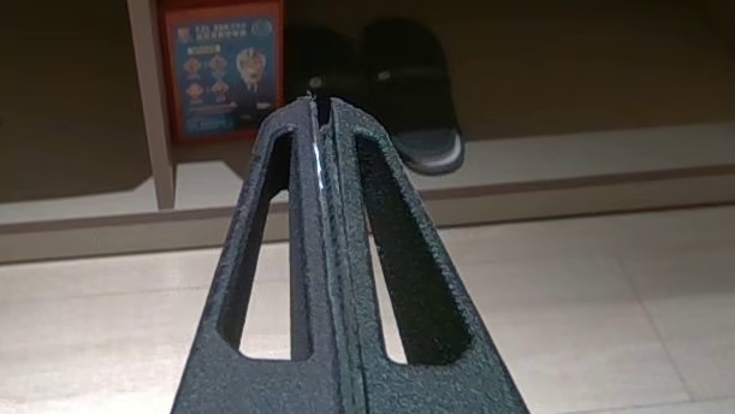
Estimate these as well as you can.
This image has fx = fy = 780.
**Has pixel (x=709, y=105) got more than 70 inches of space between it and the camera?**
No

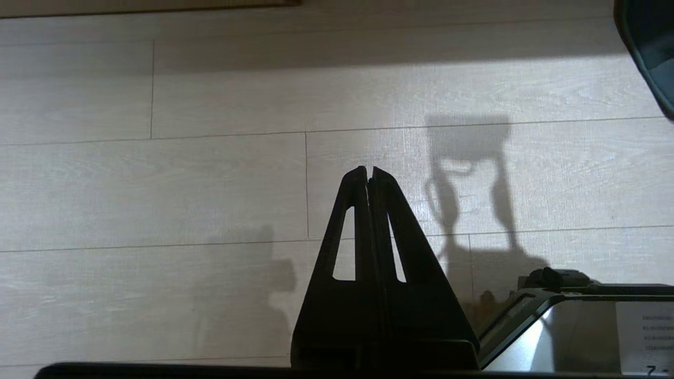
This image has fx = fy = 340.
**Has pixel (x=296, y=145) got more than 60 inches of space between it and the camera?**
No

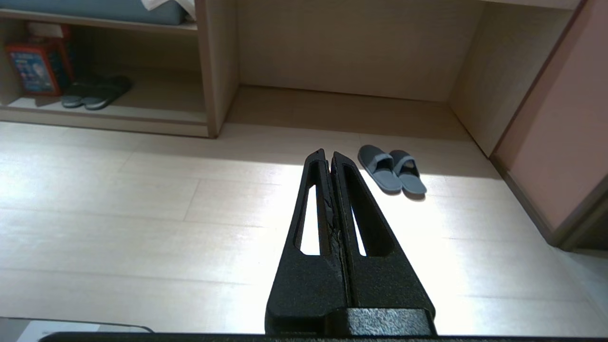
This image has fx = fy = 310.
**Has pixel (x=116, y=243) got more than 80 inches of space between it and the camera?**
No

